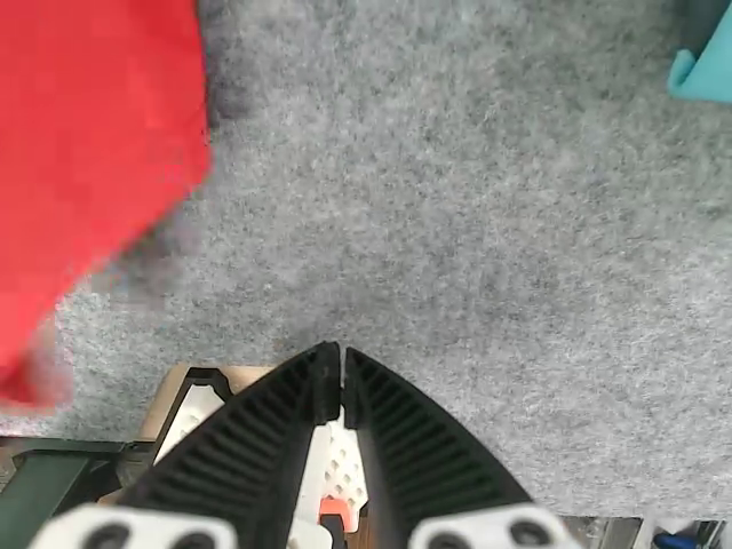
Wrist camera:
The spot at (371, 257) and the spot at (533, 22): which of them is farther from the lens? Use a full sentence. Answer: Comparing the spot at (371, 257) with the spot at (533, 22), the object at greater depth is the spot at (371, 257).
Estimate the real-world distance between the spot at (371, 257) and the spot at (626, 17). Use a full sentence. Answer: The spot at (626, 17) lies at a distance from the spot at (371, 257) of about 11.4 cm.
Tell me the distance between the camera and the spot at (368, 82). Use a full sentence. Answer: The spot at (368, 82) lies at roughly 16.8 cm from the camera.
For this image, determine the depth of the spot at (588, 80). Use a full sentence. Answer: In this image, the depth of the spot at (588, 80) is roughly 16.4 cm.
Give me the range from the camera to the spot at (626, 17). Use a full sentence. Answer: The range from the camera to the spot at (626, 17) is 15.4 cm.
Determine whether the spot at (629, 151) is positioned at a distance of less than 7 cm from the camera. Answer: No.
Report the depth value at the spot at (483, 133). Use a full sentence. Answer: The estimated depth of the spot at (483, 133) from the camera is 17.4 cm.
